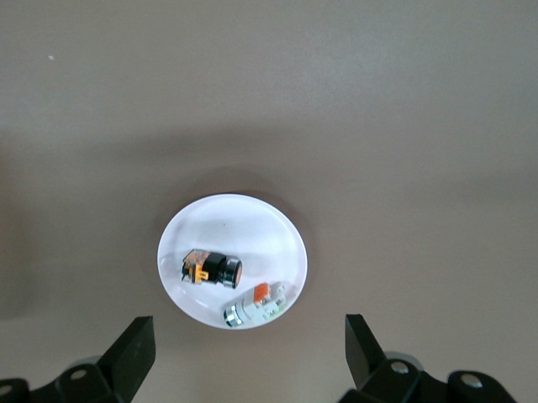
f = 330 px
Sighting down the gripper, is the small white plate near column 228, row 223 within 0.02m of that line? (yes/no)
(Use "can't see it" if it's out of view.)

No

